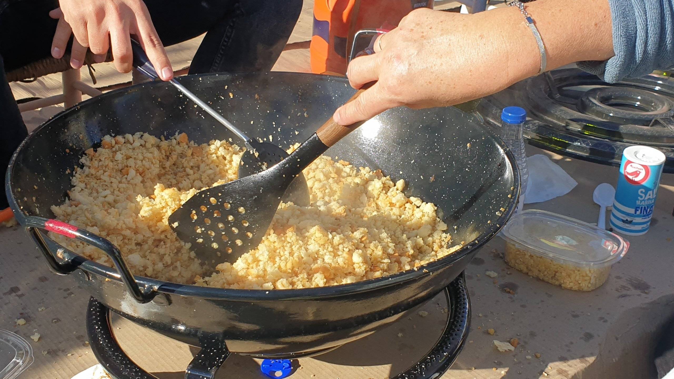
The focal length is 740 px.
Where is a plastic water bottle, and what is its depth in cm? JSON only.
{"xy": [515, 143], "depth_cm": 86.4}
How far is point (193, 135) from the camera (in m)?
0.77
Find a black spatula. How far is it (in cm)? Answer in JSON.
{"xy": [247, 202], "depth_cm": 62.8}
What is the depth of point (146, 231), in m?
0.64
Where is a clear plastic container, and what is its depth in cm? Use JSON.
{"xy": [561, 249], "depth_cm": 78.7}
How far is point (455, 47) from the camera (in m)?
0.53
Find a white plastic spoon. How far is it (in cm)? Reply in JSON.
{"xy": [603, 201], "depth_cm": 90.3}
